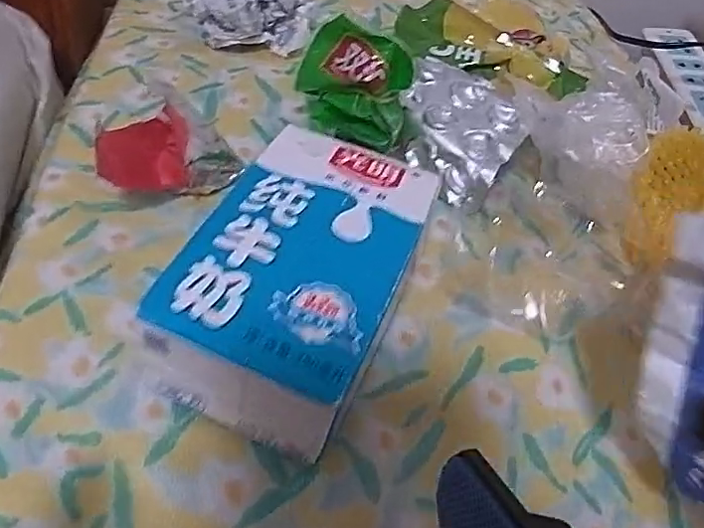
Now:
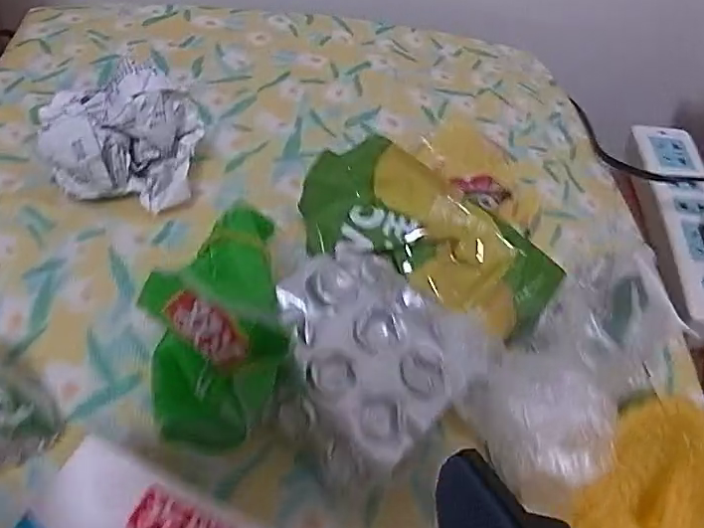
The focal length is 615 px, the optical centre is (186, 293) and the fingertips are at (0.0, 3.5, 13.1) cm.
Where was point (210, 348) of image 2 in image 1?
[363, 74]
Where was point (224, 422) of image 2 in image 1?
[376, 126]
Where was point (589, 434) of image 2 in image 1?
[630, 133]
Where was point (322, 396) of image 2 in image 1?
[437, 130]
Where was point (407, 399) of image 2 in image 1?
[497, 132]
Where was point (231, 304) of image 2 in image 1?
[374, 46]
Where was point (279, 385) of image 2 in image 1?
[405, 126]
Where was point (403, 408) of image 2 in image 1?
[495, 137]
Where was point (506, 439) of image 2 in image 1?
[572, 144]
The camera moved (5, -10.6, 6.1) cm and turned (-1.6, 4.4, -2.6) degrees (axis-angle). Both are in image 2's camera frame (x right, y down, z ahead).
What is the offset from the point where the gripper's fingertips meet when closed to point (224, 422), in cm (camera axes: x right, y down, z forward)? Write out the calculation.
In image 1: (376, 126)
Lens distortion: large, but it mostly cancels out here
Corrected for the turn = (376, 126) rotated by (1.6, -4.4, 2.6) degrees = (334, 119)
Parallax in y = 119 − 422 = -303 px
Pixels from centre = 119 − 293 = -174 px
Depth = (focal length × move down − pixels from centre × move ahead) / parallax = (615 × (-10.6) − (-174) × 6.1) / (-303) = (-6519 − (-1061.4)) / (-303) = -5457.6 / (-303) = 18.0 cm
Right of the camera = (x − centre x) × depth / focal length = (224 − 186) × 18.0 / 615 = 1.1 cm
Down from the camera = (y − centre y) × depth / focal length = (422 − 293) × 18.0 / 615 = 3.8 cm
From the fingertips = (right, down, depth) − fingertips = (1.1, 3.8, 18.0) − (0.0, 3.5, 13.1) = (1.1, 0.3, 4.9) cm
Would the fingertips close on that exact spot? no
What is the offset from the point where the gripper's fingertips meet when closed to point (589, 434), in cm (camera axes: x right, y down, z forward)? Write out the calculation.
In image 1: (630, 133)
Lens distortion: too large to triangulate
Depth ≈ 15.2 cm
Right of the camera ≈ 12.1 cm
Down from the camera ≈ 4.2 cm
From the fingertips = (right, down, depth) − fingertips = (12.1, 4.2, 15.2) − (0.0, 3.5, 13.1) = (12.1, 0.7, 2.1) cm
Would the fingertips close on that exact spot? no
